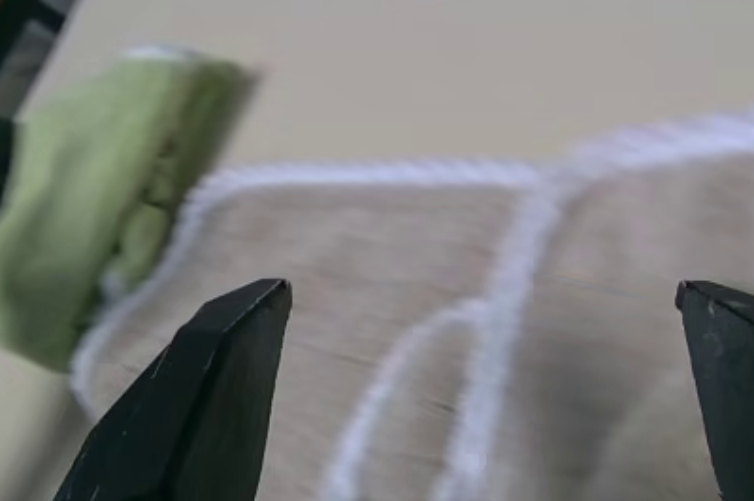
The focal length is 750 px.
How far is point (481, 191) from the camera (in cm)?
21.7
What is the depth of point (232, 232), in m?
0.290
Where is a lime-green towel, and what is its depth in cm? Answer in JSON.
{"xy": [108, 159], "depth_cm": 31.6}
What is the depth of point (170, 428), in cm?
8.2
